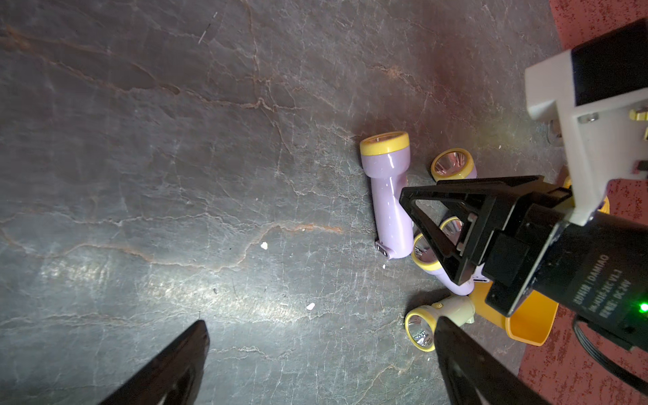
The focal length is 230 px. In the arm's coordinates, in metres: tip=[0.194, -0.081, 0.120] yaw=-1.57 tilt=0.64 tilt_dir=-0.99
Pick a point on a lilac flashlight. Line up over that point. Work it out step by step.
Lilac flashlight: at (385, 148)
Going straight down, the gripper lands at: (251, 250)
Offset right in the image ≈ 0.108 m
Offset up in the image ≈ 0.078 m
Image right, in the arm's axes = (cos(yaw), sin(yaw)) = (cos(-1.57), sin(-1.57)) = (0.001, -1.000)
Image up, in the arm's axes = (-sin(yaw), cos(yaw)) = (1.000, 0.001)
Move = offset right × image right + offset up × image up = 0.108 × (0.001, -1.000) + 0.078 × (1.000, 0.001) = (0.078, -0.108) m
New position = tip + move = (0.194, -0.081) + (0.078, -0.108) = (0.272, -0.189) m
Length of the move = √(0.078² + (-0.108)²) = 0.133 m
Lined up before the move (within 0.02 m)? 0.133 ≥ 0.02, so no
